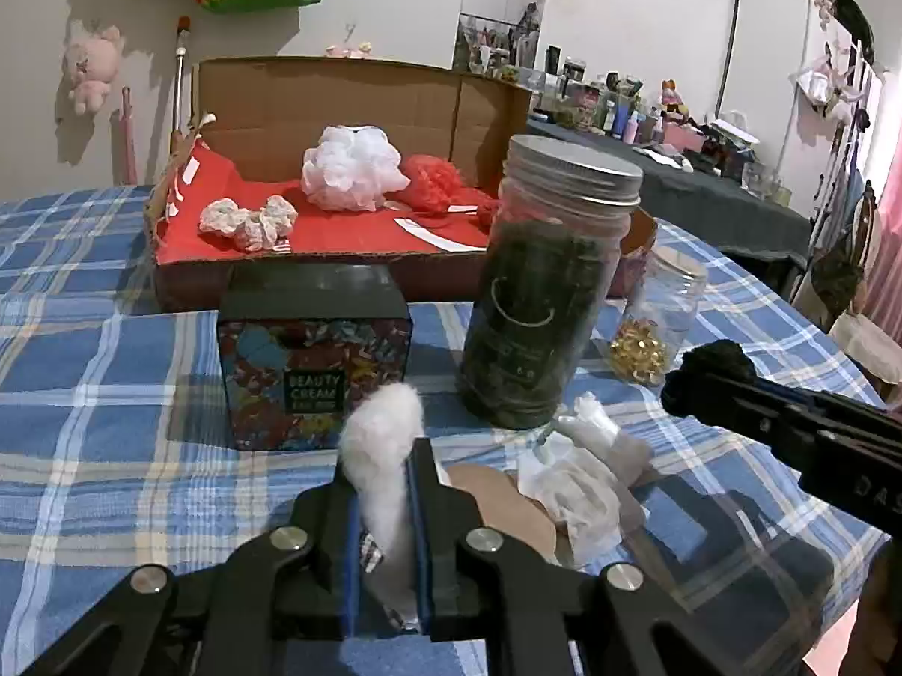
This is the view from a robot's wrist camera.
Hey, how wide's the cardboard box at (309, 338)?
6.7cm

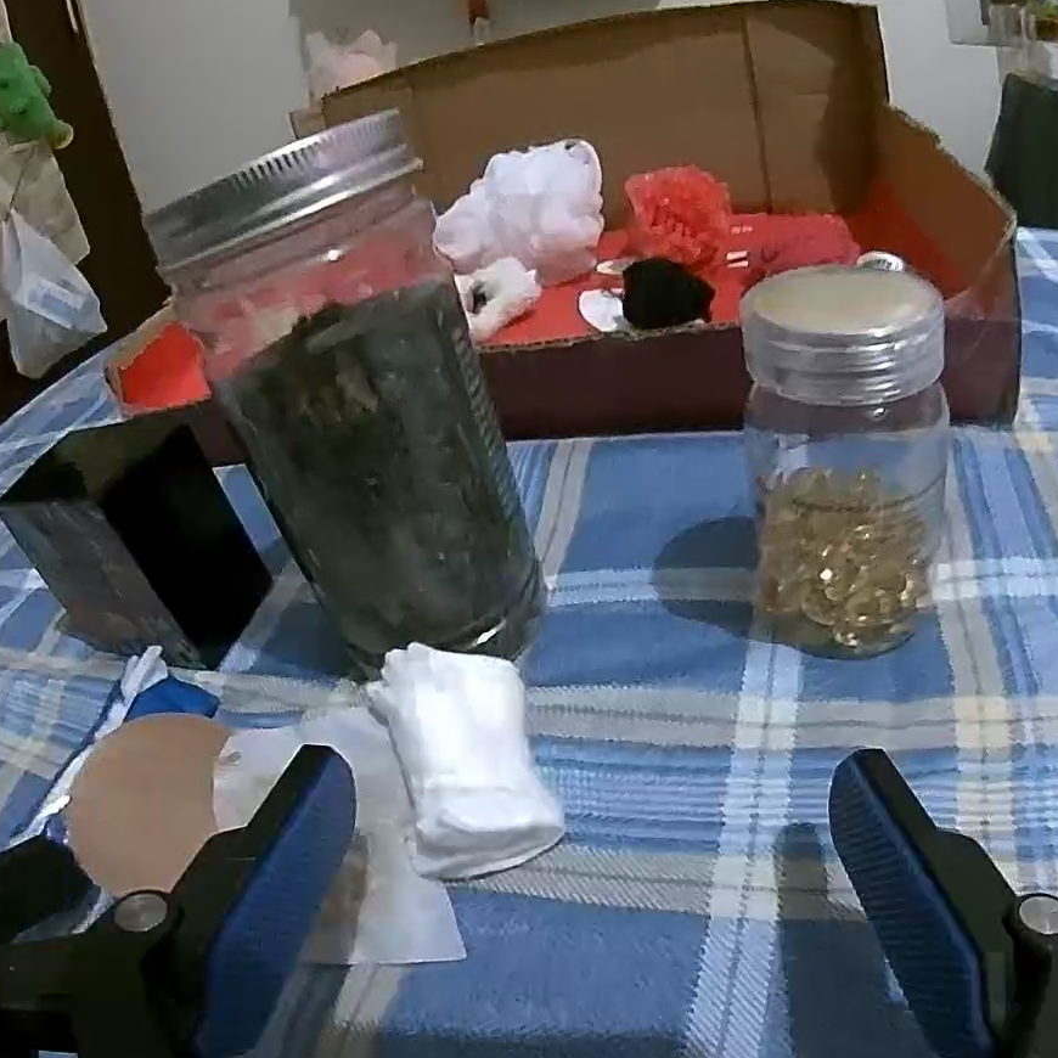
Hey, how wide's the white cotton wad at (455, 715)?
2.6cm

